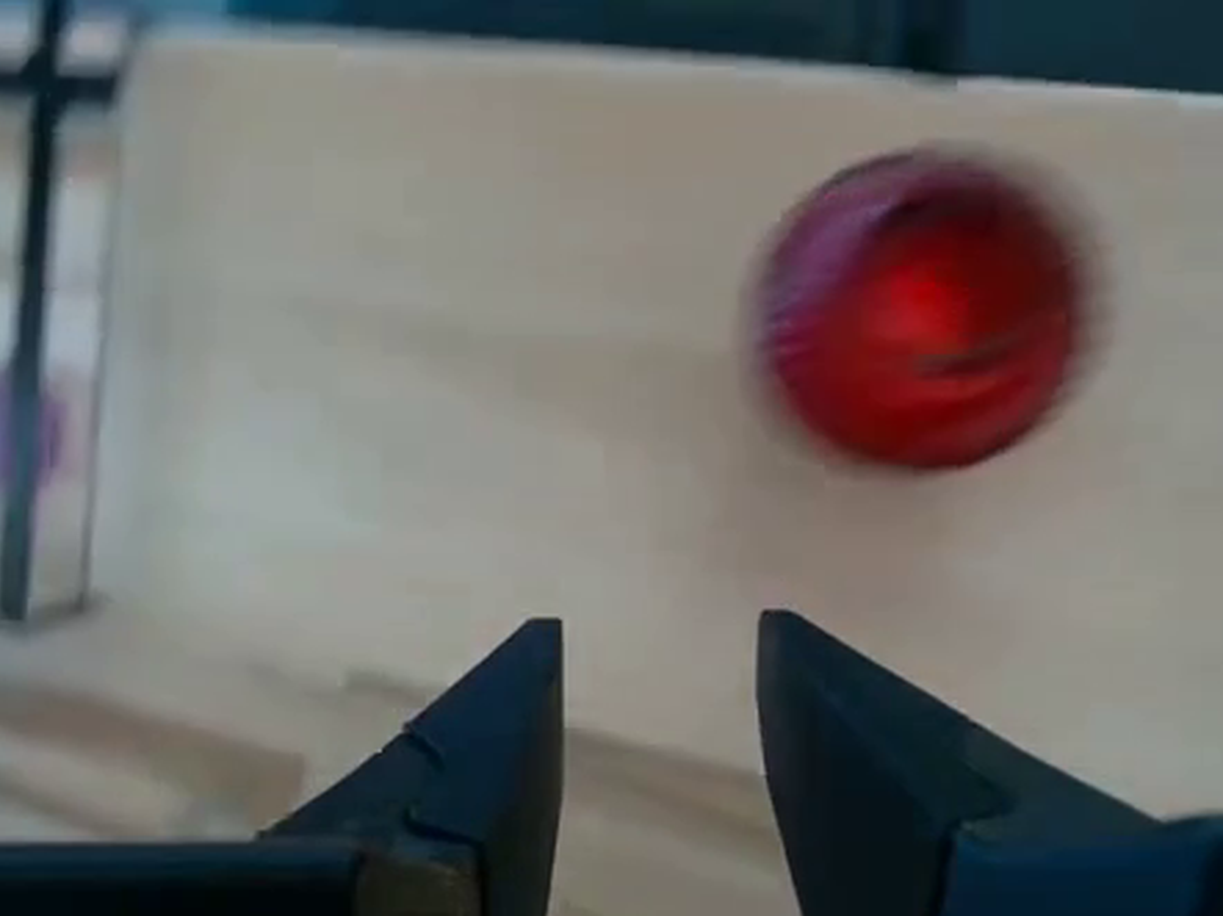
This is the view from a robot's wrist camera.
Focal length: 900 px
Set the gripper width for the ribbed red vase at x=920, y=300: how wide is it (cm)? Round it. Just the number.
5
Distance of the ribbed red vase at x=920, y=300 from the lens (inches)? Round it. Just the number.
6
